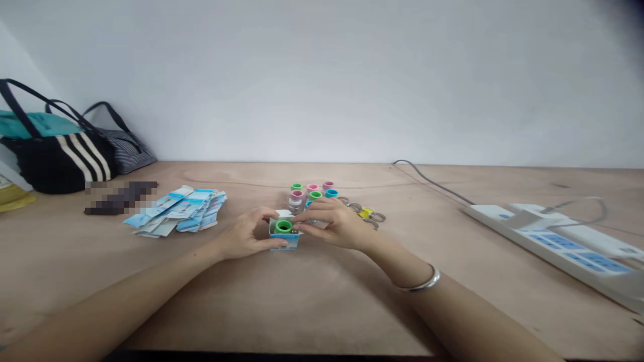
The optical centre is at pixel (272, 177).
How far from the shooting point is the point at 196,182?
50.6 centimetres

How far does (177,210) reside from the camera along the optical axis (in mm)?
328

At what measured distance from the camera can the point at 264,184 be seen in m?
0.485

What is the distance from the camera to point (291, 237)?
0.255 m

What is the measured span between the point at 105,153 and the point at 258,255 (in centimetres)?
59.3

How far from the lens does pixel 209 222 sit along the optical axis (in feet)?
1.036

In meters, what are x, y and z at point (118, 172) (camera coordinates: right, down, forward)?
(-0.526, -0.021, 0.548)

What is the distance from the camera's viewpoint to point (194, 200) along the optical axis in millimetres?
361

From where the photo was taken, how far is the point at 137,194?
44.8cm

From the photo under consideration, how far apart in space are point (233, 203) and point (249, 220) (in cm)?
17.2

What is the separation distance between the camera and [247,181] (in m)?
0.498

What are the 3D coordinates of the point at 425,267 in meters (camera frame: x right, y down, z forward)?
(0.180, 0.141, 0.190)

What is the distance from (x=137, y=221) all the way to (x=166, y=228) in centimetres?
5.5

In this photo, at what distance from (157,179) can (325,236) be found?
1.831 ft

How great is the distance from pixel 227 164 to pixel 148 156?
0.293 metres

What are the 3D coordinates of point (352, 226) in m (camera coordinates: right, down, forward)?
(0.105, 0.085, 0.212)

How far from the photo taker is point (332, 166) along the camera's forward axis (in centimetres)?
64.1

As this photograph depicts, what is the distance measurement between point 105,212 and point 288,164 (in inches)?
21.89

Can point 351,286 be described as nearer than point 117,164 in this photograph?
Yes
